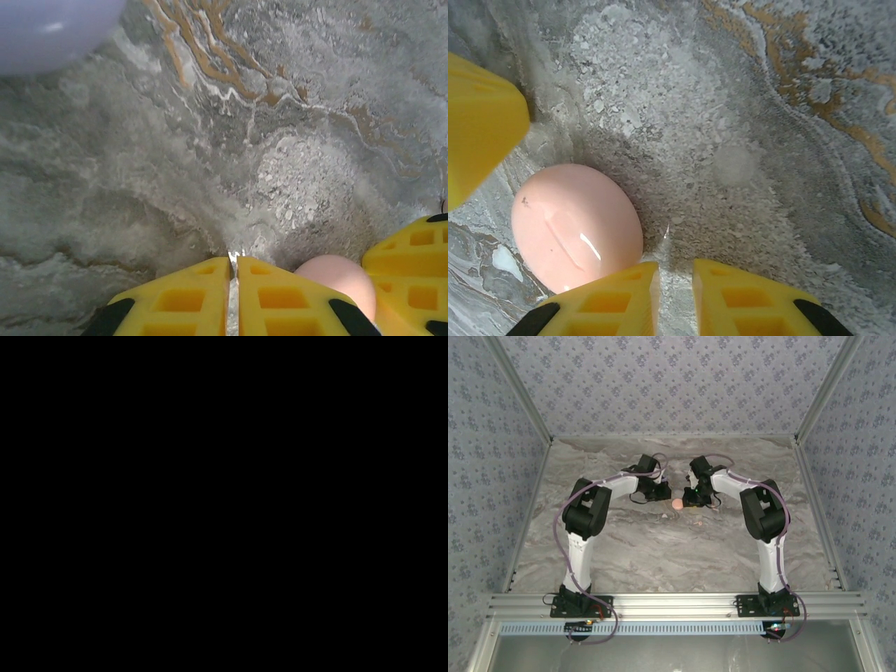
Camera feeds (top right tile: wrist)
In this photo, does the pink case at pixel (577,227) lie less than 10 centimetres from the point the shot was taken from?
Yep
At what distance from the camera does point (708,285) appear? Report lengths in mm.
71 millimetres
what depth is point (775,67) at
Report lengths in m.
0.07 metres
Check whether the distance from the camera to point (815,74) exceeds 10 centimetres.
Nope
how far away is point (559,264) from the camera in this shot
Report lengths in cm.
8 centimetres
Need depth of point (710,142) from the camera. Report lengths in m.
0.08 metres
